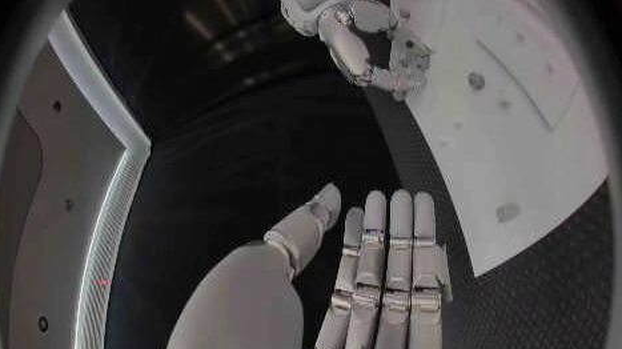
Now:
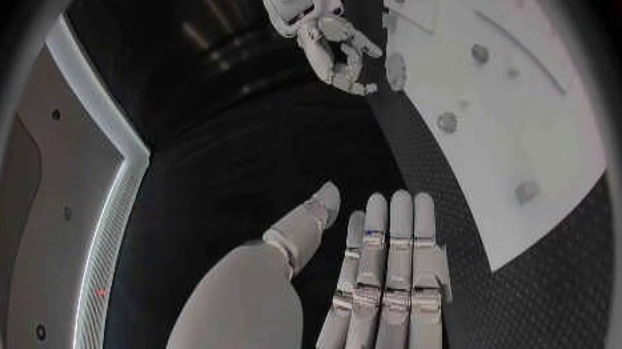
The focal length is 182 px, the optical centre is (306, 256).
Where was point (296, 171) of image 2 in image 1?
[297, 167]
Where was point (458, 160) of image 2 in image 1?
[450, 174]
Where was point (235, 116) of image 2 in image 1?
[236, 108]
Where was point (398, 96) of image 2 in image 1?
[399, 105]
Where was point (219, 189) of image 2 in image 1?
[220, 182]
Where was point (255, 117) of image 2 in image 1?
[256, 111]
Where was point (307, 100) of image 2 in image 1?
[308, 96]
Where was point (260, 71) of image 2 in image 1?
[263, 64]
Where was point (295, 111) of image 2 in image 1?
[296, 106]
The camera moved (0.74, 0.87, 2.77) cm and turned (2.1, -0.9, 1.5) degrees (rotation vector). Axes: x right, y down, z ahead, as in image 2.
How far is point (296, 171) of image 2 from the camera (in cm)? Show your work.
Same point in image 1: (297, 167)
Lens distortion: too large to triangulate
Estimated depth ≈ 82.7 cm
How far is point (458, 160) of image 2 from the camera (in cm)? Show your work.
Same point in image 1: (450, 174)
Lens distortion: too large to triangulate
Estimated depth ≈ 18.6 cm
